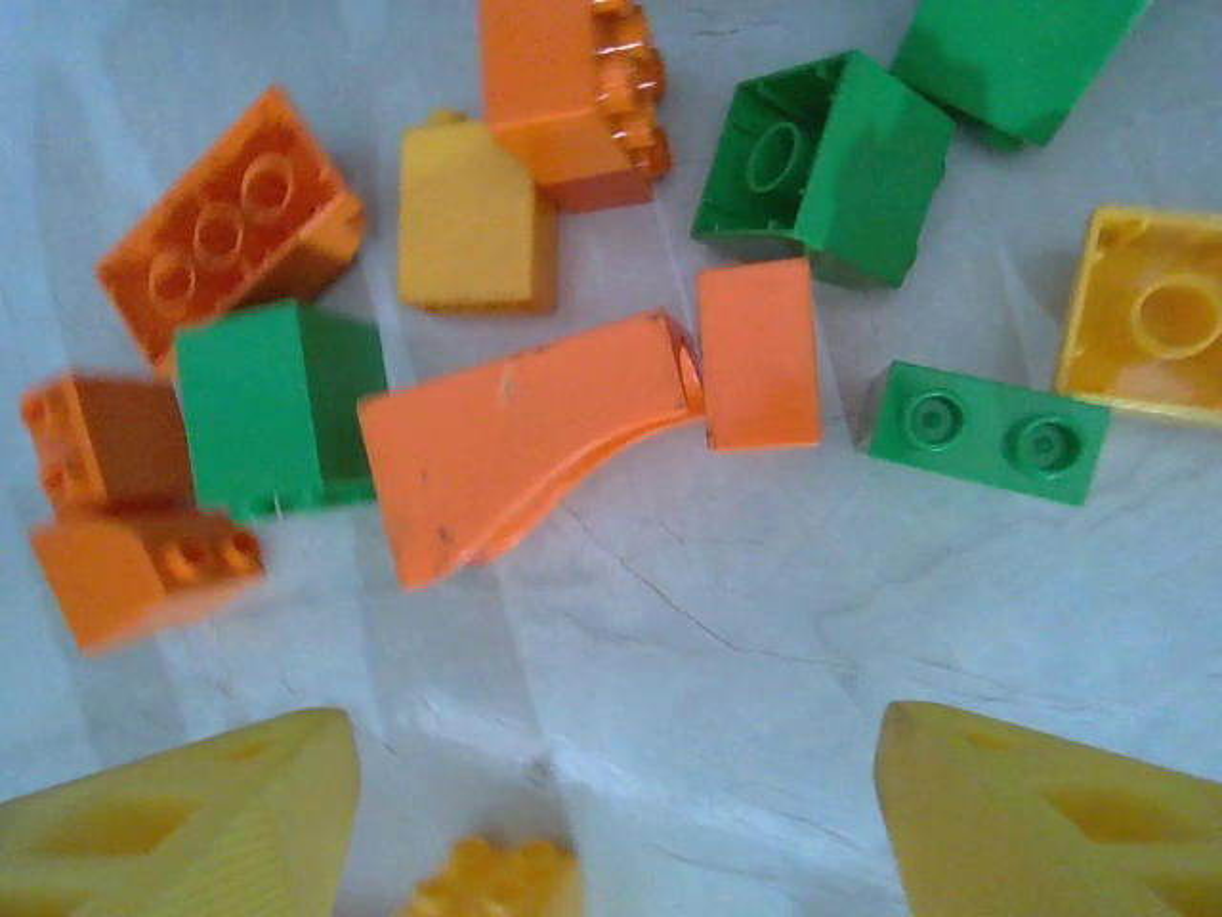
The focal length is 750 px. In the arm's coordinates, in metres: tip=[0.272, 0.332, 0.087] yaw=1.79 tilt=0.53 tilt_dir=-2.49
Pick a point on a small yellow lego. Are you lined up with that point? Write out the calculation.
Small yellow lego: pixel (1142, 333)
Going straight down, the gripper lands at: (693, 628)
Offset right in the image ≈ 0.078 m
Offset up in the image ≈ 0.055 m
Image right, in the arm's axes = (cos(yaw), sin(yaw)) = (cos(1.79), sin(1.79)) = (-0.217, 0.976)
Image up, in the arm's axes = (-sin(yaw), cos(yaw)) = (-0.976, -0.217)
Move = offset right · image right + offset up · image up = 0.078 · (-0.217, 0.976) + 0.055 · (-0.976, -0.217) = (-0.071, 0.064) m
Target = tip + move = (0.272, 0.332) + (-0.071, 0.064) = (0.201, 0.396) m
Length of the move = √((-0.071)² + 0.064²) = 0.096 m
Lined up (within 0.02 m)? 0.096 ≥ 0.02, so no
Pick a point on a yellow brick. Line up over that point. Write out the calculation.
Yellow brick: pixel (478, 224)
Going straight down, the gripper lands at: (693, 628)
Offset right in the image ≈ -0.040 m
Offset up in the image ≈ 0.086 m
Image right, in the arm's axes = (cos(yaw), sin(yaw)) = (cos(1.79), sin(1.79)) = (-0.217, 0.976)
Image up, in the arm's axes = (-sin(yaw), cos(yaw)) = (-0.976, -0.217)
Move = offset right · image right + offset up · image up = -0.040 · (-0.217, 0.976) + 0.086 · (-0.976, -0.217) = (-0.075, -0.058) m
Target = tip + move = (0.272, 0.332) + (-0.075, -0.058) = (0.197, 0.274) m
Length of the move = √((-0.075)² + (-0.058)²) = 0.095 m
Lined up before the move (within 0.02 m)? 0.095 ≥ 0.02, so no
